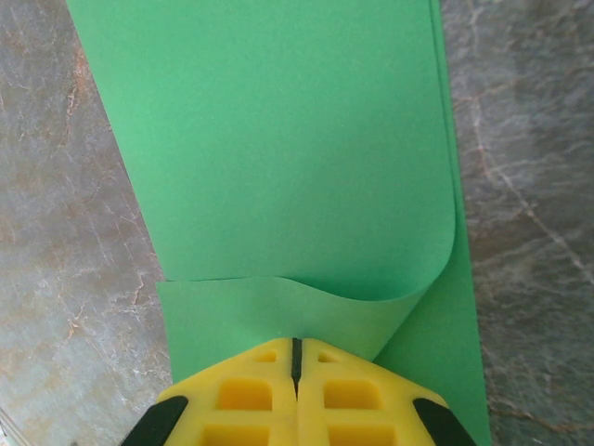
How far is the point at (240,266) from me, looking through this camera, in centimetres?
approximately 9.7 centimetres
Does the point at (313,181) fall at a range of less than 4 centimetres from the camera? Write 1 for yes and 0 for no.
0
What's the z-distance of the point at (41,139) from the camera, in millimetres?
approximately 151 millimetres
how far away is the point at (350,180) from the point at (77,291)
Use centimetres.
approximately 17.1 centimetres
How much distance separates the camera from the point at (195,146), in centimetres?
approximately 9.3 centimetres
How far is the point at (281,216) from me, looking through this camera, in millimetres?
approximately 83 millimetres
